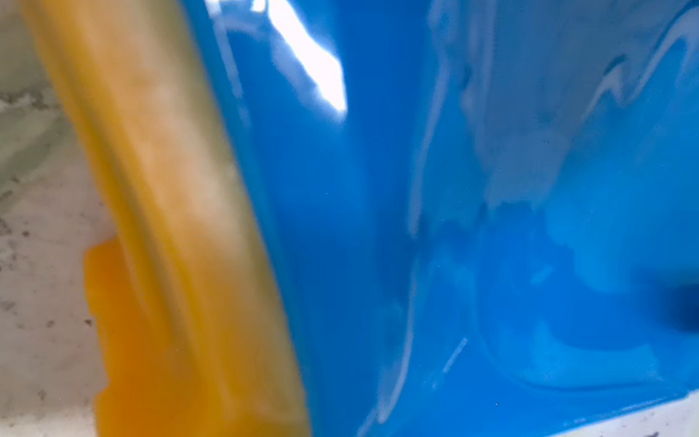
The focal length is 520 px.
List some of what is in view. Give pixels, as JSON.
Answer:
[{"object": "orange sole", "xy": [178, 217]}]

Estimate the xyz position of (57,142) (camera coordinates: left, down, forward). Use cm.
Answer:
(5.8, -1.5, 9.5)

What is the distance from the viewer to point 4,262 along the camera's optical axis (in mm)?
95

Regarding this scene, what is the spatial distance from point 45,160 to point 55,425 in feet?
0.196

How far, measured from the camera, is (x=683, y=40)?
0.147 metres

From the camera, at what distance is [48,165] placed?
3.75 inches

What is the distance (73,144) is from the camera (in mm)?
97

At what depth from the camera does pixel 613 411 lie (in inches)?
8.25

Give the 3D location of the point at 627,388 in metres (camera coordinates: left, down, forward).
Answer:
(-0.093, 0.057, 0.206)

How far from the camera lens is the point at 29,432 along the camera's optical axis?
106mm

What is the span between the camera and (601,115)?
14.2cm

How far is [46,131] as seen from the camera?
94mm
